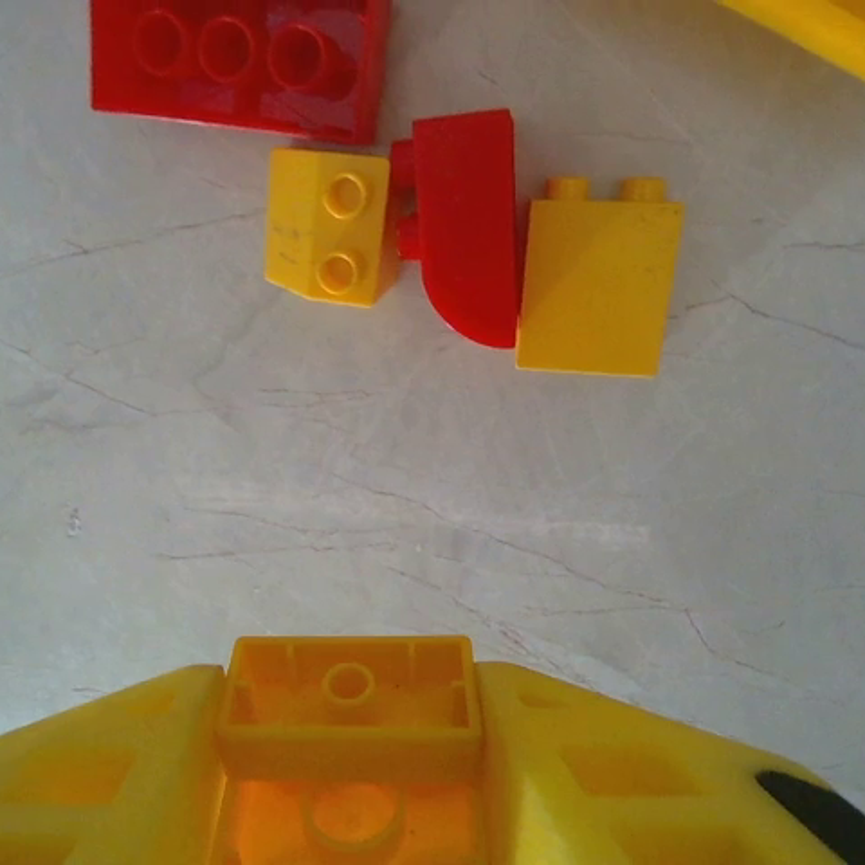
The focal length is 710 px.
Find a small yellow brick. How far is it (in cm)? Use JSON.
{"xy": [334, 226], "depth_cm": 15.3}
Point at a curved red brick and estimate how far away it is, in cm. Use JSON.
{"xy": [467, 226], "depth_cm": 14.4}
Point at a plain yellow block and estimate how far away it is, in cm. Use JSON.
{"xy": [600, 285], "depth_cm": 15.6}
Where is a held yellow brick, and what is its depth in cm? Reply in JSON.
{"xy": [348, 682], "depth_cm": 9.4}
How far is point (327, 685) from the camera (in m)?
0.091
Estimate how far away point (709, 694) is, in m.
0.203
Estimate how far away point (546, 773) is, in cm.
6.3
